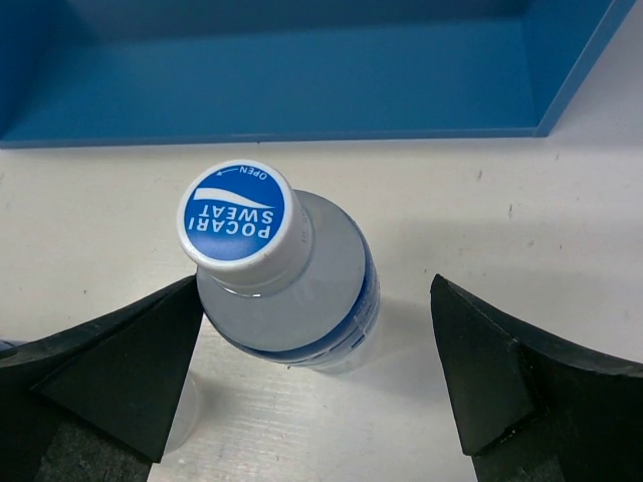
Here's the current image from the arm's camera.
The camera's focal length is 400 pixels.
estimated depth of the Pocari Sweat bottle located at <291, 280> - 0.108 m
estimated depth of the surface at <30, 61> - 0.409 m
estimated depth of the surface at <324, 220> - 0.125 m
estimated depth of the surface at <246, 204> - 0.092 m
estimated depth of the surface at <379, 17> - 0.373 m
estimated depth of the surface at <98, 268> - 0.327 m
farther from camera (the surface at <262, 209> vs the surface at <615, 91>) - The surface at <615, 91>
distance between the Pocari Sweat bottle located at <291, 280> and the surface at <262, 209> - 0.026 m
